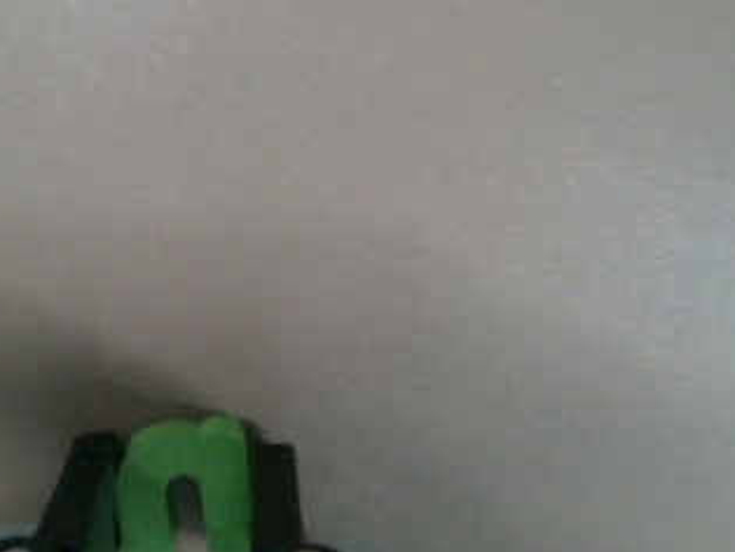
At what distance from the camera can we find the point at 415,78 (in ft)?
0.534

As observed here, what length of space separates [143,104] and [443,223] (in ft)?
0.191

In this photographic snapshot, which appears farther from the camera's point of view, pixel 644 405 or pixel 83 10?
pixel 644 405

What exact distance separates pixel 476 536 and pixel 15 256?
0.101 m

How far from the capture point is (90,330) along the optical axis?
0.517ft

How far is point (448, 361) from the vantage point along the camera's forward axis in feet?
0.571

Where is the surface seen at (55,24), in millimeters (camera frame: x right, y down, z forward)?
(-53, -43, 146)

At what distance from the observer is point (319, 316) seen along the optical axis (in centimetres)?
16.7

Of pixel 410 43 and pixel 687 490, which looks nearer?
pixel 410 43

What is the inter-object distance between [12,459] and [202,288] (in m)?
0.045

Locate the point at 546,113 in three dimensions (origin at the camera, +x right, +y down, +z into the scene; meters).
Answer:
(0.033, -0.030, 0.170)

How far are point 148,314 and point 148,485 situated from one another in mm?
29

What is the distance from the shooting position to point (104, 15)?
0.148 metres

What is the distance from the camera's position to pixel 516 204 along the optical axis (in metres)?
0.171

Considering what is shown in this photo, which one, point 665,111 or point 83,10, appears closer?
point 83,10

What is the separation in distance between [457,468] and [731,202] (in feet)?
0.238

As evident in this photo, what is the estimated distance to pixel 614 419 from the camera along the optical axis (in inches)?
7.24

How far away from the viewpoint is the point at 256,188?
0.160 m

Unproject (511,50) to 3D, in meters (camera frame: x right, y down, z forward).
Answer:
(0.026, -0.041, 0.166)

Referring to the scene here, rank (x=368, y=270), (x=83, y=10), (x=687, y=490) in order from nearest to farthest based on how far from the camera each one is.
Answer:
1. (x=83, y=10)
2. (x=368, y=270)
3. (x=687, y=490)

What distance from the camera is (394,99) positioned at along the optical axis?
0.163m

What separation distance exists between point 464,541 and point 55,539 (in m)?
0.083

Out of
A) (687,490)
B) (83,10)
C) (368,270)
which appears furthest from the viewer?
(687,490)
